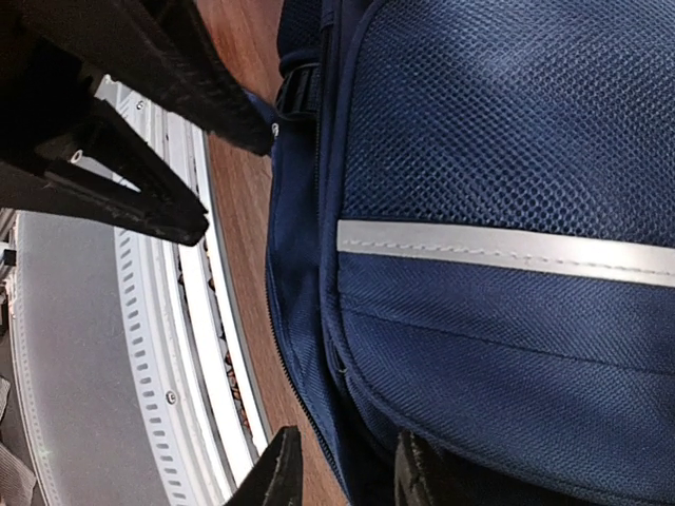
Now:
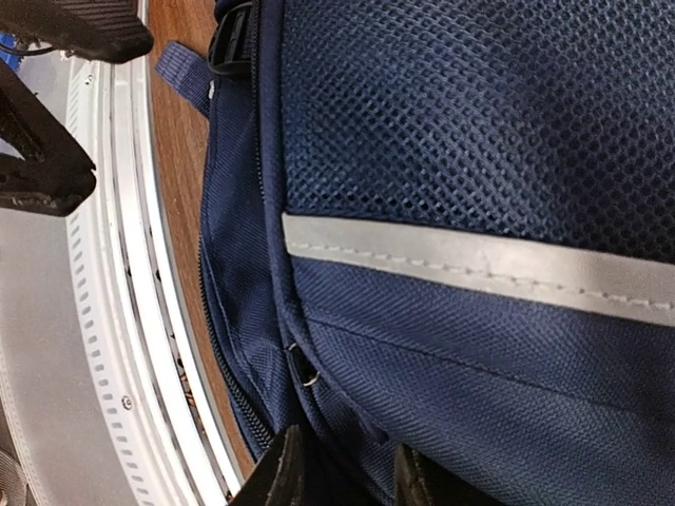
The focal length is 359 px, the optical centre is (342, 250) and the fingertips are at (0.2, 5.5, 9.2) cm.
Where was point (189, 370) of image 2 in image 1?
[237, 366]
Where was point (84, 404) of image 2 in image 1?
[121, 401]
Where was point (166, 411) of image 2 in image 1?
[209, 405]
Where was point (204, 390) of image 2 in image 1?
[250, 384]
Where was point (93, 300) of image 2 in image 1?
[141, 305]
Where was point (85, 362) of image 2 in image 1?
[127, 361]
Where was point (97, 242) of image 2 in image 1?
[149, 253]
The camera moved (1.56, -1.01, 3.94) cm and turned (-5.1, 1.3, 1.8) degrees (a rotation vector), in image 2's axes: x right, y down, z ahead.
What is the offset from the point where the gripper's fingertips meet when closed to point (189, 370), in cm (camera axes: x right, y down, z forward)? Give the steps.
Match in image 1: (237, 366)
Lens distortion: too large to triangulate
Depth: about 18.1 cm
Right of the camera: about -8.6 cm
Down from the camera: about 6.7 cm
From the fingertips = (right, down, depth) - fingertips = (-8.6, 6.7, 18.1) - (0.2, 5.5, 9.2) = (-8.8, 1.2, 8.9) cm
Between the fingers? no
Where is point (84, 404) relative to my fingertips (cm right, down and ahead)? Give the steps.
Match in image 1: (121, 401)
Lens distortion: too large to triangulate
Depth: about 22.6 cm
Right of the camera: about -21.6 cm
Down from the camera: about 12.8 cm
From the fingertips = (right, down, depth) - fingertips = (-21.6, 12.8, 22.6) - (0.2, 5.5, 9.2) = (-21.8, 7.3, 13.4) cm
Between the fingers? no
